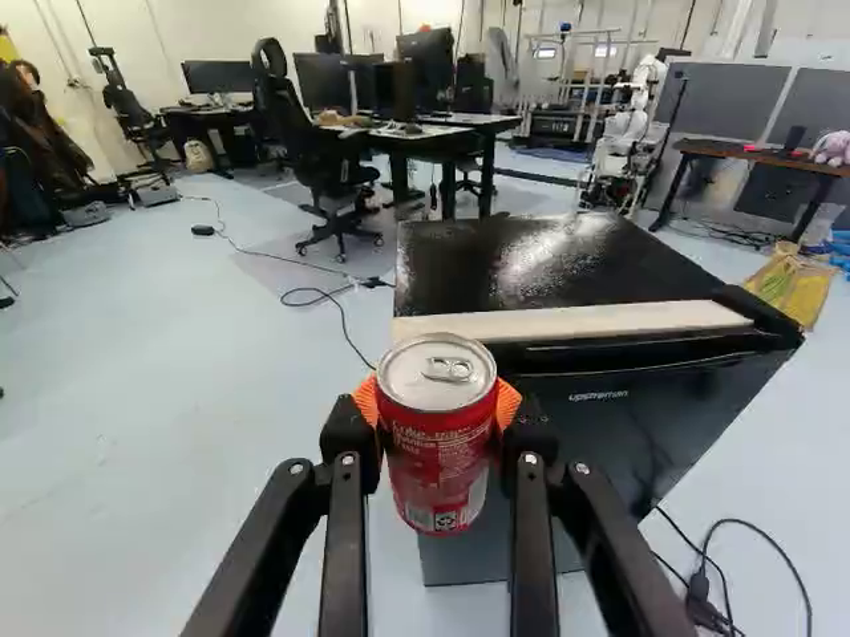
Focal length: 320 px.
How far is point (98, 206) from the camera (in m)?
2.961
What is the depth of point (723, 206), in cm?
268.8
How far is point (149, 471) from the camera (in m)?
1.046
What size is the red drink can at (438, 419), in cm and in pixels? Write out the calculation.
True size ≈ 10.8 cm
Edges: (435, 333), (443, 533)
Size in the image = √((443 − 435)² + (533 − 333)²) = 200 px
